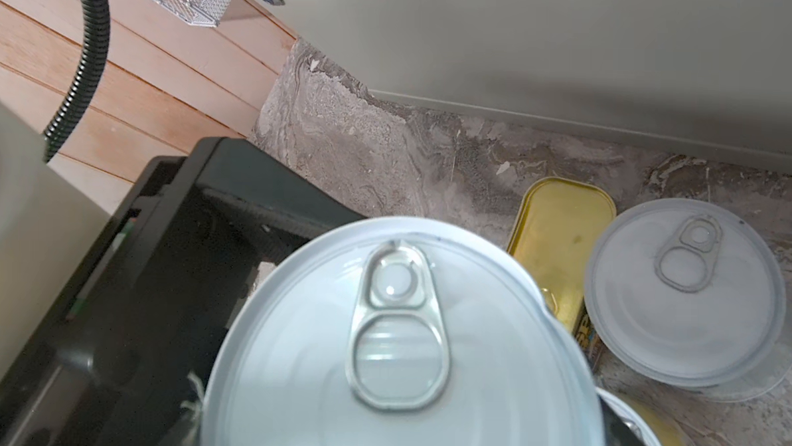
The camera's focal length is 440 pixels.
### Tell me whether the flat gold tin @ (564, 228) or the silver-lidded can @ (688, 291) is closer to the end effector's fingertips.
The silver-lidded can — that one's closer.

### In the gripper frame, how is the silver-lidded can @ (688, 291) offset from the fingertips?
You'd move 12.9 cm right, 4.3 cm down and 8.2 cm forward.

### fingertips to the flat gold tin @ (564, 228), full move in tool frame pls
In the end effector's own frame, reaching the flat gold tin @ (564, 228) takes a move of 10.1 cm right, 5.6 cm down and 14.5 cm forward.

